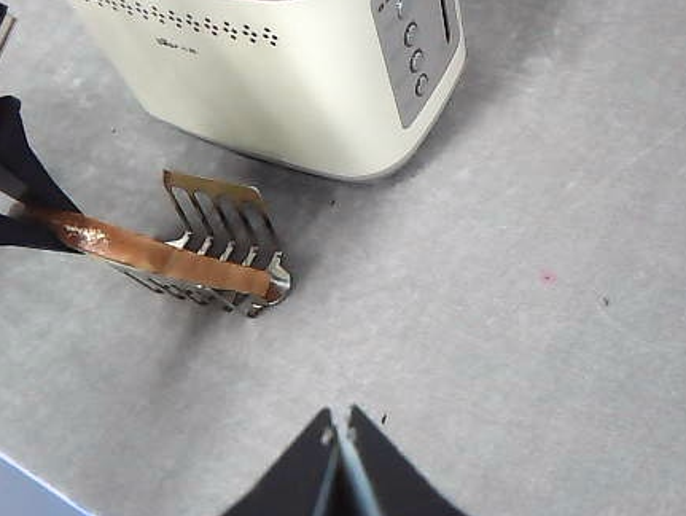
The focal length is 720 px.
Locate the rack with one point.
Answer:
[218,201]

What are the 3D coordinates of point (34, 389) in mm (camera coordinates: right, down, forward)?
(-211, 90, 489)

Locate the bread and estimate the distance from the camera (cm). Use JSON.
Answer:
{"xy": [161, 263], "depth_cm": 37.2}

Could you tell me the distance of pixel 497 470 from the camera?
385mm

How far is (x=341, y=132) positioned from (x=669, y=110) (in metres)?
0.215

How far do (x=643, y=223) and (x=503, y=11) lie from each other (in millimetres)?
212

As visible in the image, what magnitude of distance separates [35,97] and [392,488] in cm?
63.9

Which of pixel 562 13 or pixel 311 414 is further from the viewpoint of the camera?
pixel 562 13

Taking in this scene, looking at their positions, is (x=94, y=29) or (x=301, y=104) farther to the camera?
(x=94, y=29)

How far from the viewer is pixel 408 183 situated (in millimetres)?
497

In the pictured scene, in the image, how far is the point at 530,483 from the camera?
0.377m

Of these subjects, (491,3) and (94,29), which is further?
(491,3)

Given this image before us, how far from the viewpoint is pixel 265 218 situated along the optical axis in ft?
1.512

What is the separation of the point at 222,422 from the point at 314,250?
0.130 m

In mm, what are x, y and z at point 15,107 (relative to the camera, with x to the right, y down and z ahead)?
(-150, -69, 334)

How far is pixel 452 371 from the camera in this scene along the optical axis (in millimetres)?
420

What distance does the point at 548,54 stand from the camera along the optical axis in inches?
20.58

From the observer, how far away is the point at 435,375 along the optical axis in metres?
0.422

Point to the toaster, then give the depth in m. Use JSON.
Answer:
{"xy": [282, 51], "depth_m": 0.395}

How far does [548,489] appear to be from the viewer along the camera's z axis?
37.4 cm
